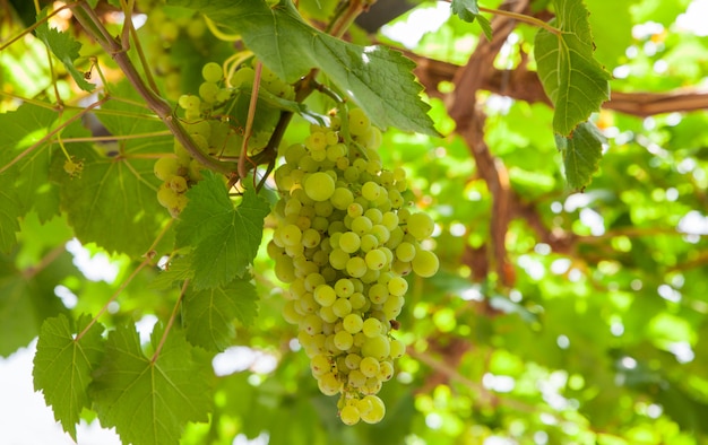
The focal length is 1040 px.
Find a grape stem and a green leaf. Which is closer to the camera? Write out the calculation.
Grape stem: pixel (250, 120), depth ≈ 67.0 cm
Green leaf: pixel (67, 366), depth ≈ 75.7 cm
Depths: 67.0 < 75.7
Closer to the camera: grape stem
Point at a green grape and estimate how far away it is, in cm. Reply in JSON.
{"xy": [344, 256], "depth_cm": 65.8}
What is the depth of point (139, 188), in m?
0.84
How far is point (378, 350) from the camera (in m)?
0.65
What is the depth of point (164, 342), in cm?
80.3
